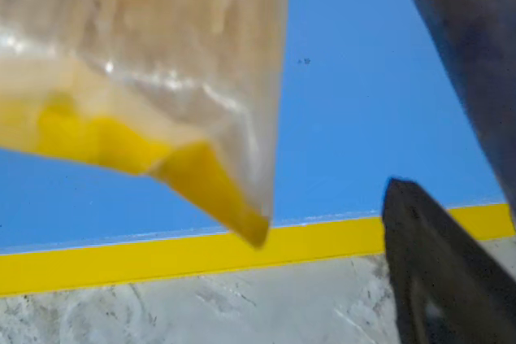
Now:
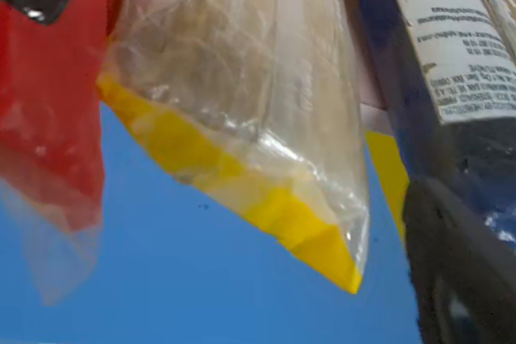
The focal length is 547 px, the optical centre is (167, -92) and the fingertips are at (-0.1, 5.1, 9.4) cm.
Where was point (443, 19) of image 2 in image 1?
out of view
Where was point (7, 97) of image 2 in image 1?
out of view
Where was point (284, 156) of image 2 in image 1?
[24, 56]
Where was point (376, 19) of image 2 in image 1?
out of view
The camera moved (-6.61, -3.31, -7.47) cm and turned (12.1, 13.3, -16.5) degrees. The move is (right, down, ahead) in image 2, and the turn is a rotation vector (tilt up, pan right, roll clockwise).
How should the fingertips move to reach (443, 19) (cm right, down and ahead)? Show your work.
In image 1: out of view, so can't triangulate
Estimated depth ~ 19.3 cm
Right of the camera ~ 9.8 cm
Down from the camera ~ 3.6 cm
From the fingertips = (right, down, depth) - fingertips = (9.8, 3.6, 19.3) - (-0.1, 5.1, 9.4) = (9.9, -1.5, 9.9) cm
Between the fingers? no
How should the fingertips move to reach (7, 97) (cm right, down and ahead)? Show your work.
In image 1: out of view, so can't triangulate
Estimated depth ~ 9.9 cm
Right of the camera ~ -2.9 cm
Down from the camera ~ 3.2 cm
From the fingertips = (right, down, depth) - fingertips = (-2.9, 3.2, 9.9) - (-0.1, 5.1, 9.4) = (-2.8, -1.9, 0.5) cm
Between the fingers? maybe
